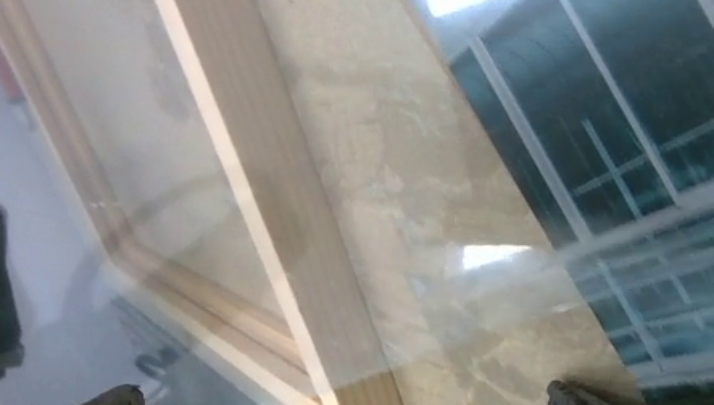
<question>Depth estimate for pixel (600, 375), please. Use inches. No need to be exact.</question>
<answer>5 in</answer>
<question>Is pixel (619, 339) more remote from the camera than pixel (276, 102)?</question>
<answer>no</answer>
<question>Range to pixel (661, 223)? Use inches. No need to be exact.</question>
<answer>4 in</answer>
<question>Determine whether pixel (350, 62) or pixel (437, 404) is closer to the camera.</question>
<answer>pixel (350, 62)</answer>
<question>What distance separates pixel (477, 279) from the camera? Use inches. No need to be exact.</question>
<answer>6 in</answer>
<question>What distance separates pixel (276, 102) from pixel (437, 404)? Use inches. No need to be exact.</question>
<answer>4 in</answer>
<question>What's the spatial distance between pixel (350, 62) and pixel (477, 279)? Use inches. No need to be exact.</question>
<answer>2 in</answer>
